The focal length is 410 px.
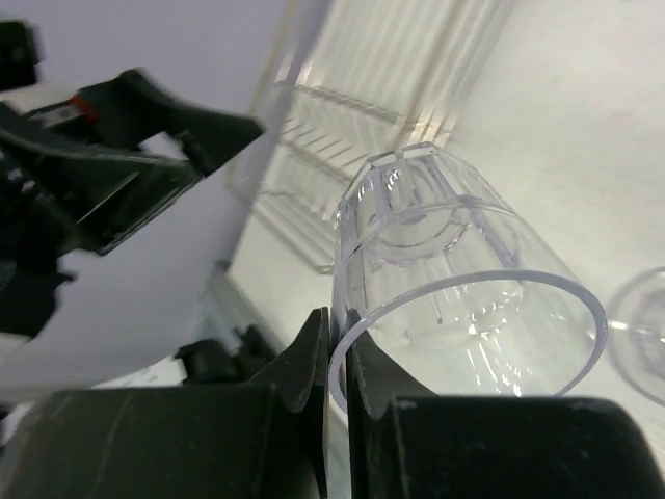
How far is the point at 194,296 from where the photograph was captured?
0.849 m

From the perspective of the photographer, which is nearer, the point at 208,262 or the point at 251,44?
the point at 251,44

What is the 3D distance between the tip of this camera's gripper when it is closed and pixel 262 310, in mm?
576

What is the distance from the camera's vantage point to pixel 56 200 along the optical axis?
242mm

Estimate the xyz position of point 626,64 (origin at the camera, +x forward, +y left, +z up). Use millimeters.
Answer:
(345, -243, 163)

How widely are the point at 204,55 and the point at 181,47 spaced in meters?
0.036

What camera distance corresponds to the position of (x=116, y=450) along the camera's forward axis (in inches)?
1.22

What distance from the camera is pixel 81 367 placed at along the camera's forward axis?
775 mm

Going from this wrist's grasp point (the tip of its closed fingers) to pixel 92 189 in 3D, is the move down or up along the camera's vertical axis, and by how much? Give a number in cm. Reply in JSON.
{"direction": "up", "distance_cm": 5.7}

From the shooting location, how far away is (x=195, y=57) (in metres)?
0.638

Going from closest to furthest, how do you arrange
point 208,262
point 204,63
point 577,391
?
point 577,391, point 204,63, point 208,262

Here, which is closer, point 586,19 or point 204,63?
point 586,19

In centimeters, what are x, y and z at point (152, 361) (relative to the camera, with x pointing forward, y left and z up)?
(86.3, 40.1, -22.4)

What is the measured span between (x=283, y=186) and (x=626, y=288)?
523 mm

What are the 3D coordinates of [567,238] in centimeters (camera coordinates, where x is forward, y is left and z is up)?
(36.2, -20.2, 1.6)

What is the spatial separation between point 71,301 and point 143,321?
0.138 meters

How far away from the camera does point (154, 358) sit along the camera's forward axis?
2.828 feet

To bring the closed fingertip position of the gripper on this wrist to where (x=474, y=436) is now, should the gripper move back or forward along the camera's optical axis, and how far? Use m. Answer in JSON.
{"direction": "back", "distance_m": 0.118}

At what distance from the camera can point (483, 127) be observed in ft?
1.435

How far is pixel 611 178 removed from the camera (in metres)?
0.342

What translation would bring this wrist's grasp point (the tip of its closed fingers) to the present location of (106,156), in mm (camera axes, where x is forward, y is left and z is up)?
(78, 130, 74)

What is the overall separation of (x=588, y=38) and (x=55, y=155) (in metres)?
0.436

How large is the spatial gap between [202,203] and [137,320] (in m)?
0.268

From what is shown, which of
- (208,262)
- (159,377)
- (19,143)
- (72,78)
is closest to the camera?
(19,143)

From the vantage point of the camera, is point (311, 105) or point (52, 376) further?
point (52, 376)

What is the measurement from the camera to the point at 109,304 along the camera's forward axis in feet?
2.456

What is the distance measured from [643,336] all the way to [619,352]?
2.2 centimetres
